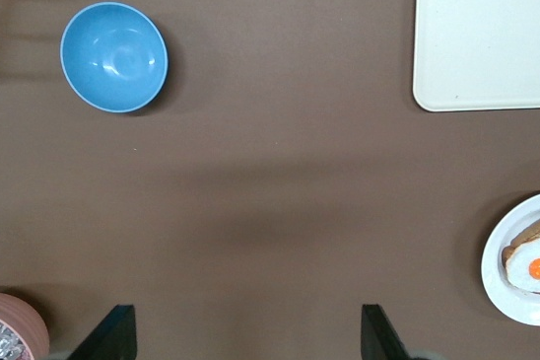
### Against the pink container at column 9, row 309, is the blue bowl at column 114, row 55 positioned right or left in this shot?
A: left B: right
B: right

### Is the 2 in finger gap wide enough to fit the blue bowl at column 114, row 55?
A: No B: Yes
A: No

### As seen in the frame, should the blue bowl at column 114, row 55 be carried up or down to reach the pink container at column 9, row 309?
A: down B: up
A: down

